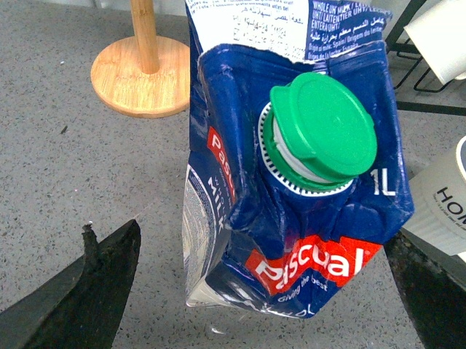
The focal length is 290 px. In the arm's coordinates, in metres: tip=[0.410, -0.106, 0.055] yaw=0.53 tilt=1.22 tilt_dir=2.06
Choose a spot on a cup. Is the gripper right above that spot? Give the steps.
Cup: pixel (437, 32)
Going straight down, the gripper lands at: (261, 231)
Gap right in the image ≈ 0.203 m
Gap up in the image ≈ 0.256 m
Image right, in the arm's axes = (cos(yaw), sin(yaw)) = (cos(0.53), sin(0.53)) = (0.863, 0.506)
Image up, in the arm's axes = (-sin(yaw), cos(yaw)) = (-0.506, 0.863)
Move = gap right × image right + gap up × image up = 0.203 × (0.863, 0.506) + 0.256 × (-0.506, 0.863) = (0.046, 0.324) m
Goal = tip + move = (0.410, -0.106) + (0.046, 0.324) = (0.456, 0.218) m
Distance to move = √(0.046² + 0.324²) = 0.327 m
Lined up (within 0.02 m)? 0.327 ≥ 0.02, so no
